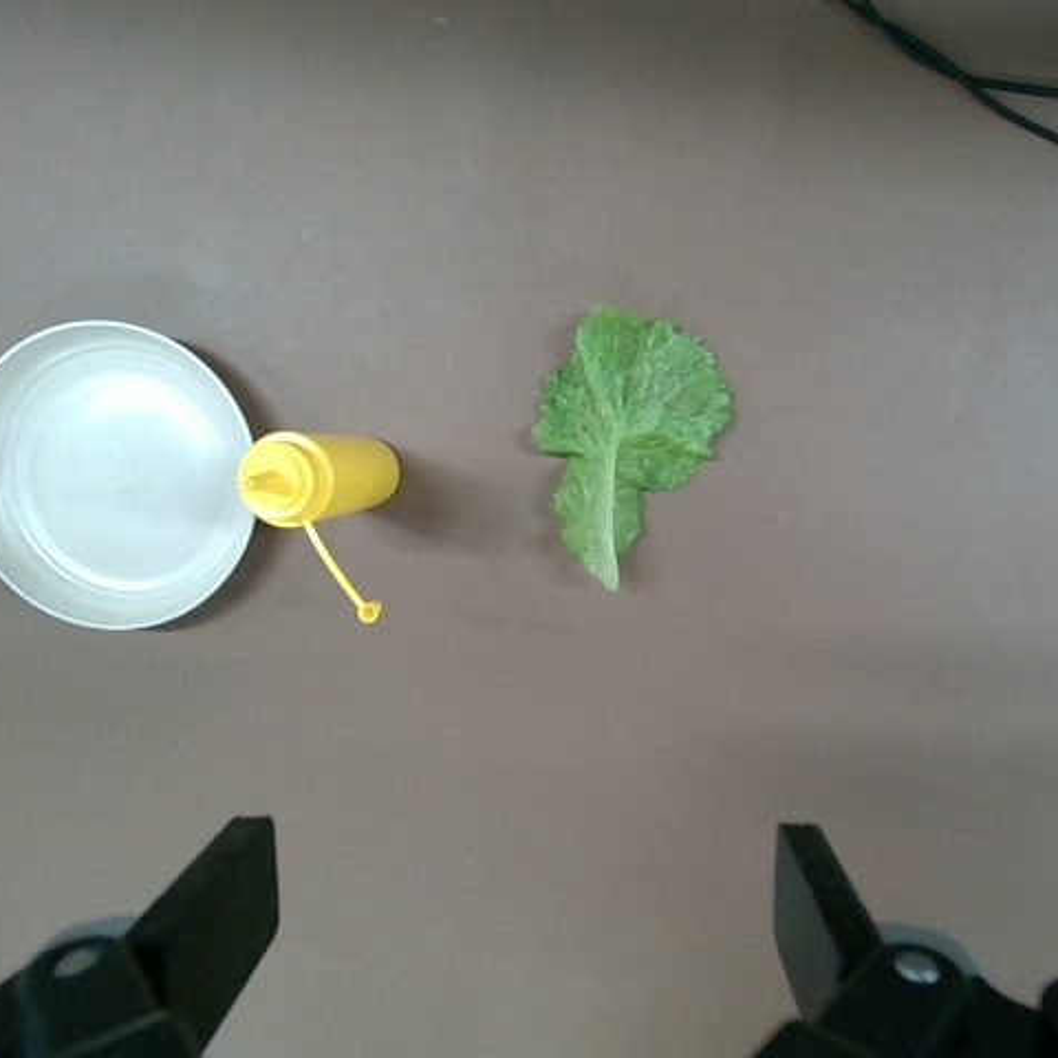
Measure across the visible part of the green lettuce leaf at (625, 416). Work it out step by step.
Actual size: about 13.9 cm
Opposite edges: (557, 513), (685, 334)
Apparent size = sqrt((685 - 557)^2 + (513 - 334)^2) = 220 px
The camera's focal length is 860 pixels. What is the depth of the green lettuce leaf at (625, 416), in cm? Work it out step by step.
Depth = focal length * actual size / apparent size = 860 * 13.9 / 220 = 54.3 cm
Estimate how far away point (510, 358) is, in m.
0.552
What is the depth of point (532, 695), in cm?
57.5
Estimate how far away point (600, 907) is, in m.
0.590
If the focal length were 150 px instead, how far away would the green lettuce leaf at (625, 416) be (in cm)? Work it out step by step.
Depth = focal length * actual size / apparent size = 150 * 13.9 / 220 = 9.5 cm
